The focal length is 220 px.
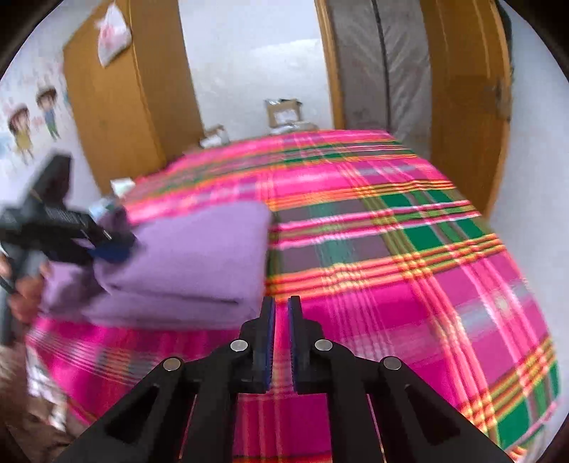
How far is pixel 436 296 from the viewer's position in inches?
5.54

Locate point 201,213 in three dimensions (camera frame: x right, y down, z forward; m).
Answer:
(-0.090, -0.033, 0.227)

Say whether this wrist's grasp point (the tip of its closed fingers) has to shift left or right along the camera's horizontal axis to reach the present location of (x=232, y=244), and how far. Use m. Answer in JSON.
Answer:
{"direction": "left", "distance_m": 0.045}

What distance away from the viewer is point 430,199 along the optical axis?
0.244 metres

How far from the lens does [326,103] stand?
1.204 m

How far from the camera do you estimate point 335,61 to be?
993mm

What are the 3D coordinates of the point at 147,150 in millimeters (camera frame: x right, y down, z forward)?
(-787, -540, 1008)

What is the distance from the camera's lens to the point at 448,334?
114 millimetres

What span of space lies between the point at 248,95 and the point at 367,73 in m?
0.911

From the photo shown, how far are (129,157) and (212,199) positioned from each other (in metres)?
1.193

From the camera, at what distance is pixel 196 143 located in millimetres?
1364

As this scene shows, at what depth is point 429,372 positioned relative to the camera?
0.326 feet

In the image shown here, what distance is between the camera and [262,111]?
4.286 feet

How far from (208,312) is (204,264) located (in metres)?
0.040

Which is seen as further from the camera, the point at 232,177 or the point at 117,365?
the point at 232,177

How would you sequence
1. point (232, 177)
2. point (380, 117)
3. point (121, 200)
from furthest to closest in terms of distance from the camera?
point (380, 117), point (121, 200), point (232, 177)

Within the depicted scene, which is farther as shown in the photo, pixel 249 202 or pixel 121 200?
pixel 121 200

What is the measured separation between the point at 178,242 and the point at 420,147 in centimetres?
198.6

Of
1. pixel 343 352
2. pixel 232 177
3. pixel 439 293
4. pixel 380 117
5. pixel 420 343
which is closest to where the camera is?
pixel 343 352

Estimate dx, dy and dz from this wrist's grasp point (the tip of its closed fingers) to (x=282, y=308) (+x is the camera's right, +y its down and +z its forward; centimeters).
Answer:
(-0.2, 1.3, 3.4)

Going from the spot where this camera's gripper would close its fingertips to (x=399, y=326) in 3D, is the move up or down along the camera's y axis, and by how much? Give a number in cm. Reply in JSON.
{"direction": "down", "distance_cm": 2.1}

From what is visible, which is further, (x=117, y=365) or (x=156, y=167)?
(x=156, y=167)

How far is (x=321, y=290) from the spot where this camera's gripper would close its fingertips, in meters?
0.050

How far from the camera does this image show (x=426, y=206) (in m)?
0.234

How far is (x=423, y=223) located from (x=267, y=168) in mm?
289

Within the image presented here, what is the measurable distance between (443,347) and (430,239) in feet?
0.388

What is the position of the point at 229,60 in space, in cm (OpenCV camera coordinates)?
(-36.7, -124.5, 106.7)
